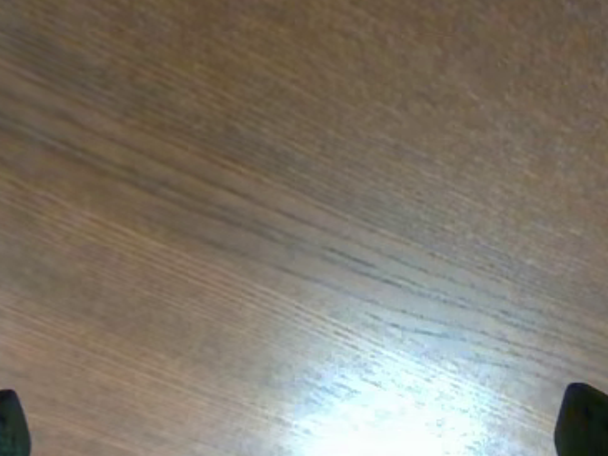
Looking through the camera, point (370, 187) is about 0.198 m away.
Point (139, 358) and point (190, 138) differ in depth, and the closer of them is point (190, 138).
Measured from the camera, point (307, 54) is 0.179 m away.
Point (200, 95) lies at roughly 0.180 m from the camera.
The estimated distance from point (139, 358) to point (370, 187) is 0.113 m.
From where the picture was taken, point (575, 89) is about 0.193 m away.
